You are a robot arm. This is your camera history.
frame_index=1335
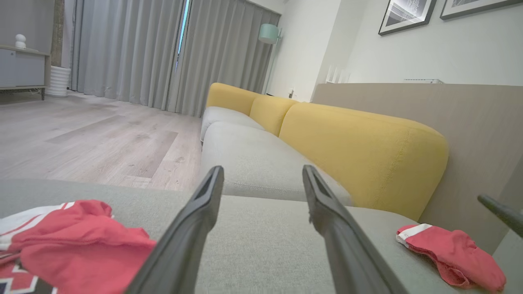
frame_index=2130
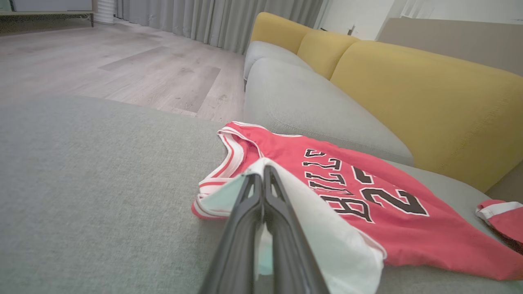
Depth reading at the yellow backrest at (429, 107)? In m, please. 0.72 m
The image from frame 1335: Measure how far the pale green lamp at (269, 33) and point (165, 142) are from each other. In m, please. 2.23 m
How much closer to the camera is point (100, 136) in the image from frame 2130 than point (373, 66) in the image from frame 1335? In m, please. 1.39 m
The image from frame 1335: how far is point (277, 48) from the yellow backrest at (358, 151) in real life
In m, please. 2.98 m
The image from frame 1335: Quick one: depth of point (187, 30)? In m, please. 3.08 m
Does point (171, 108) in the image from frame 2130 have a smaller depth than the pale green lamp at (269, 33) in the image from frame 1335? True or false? True
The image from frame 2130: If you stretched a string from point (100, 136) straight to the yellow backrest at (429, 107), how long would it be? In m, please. 0.97 m
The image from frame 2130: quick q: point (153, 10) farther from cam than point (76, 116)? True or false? True
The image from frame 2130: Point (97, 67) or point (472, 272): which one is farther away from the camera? Point (97, 67)
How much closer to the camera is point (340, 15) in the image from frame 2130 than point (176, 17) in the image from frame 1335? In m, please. 0.71 m
